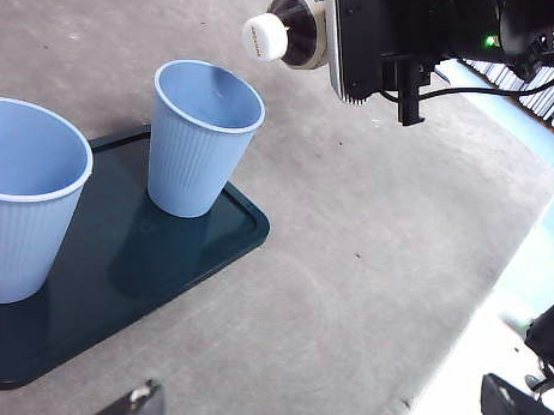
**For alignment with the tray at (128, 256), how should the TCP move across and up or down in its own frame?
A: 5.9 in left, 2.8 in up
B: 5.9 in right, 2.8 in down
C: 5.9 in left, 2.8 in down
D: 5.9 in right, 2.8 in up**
C: 5.9 in left, 2.8 in down

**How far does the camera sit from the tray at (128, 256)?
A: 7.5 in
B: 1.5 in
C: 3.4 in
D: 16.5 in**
D: 16.5 in

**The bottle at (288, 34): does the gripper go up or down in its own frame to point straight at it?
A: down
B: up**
B: up

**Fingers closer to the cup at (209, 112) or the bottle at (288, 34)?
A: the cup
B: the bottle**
B: the bottle

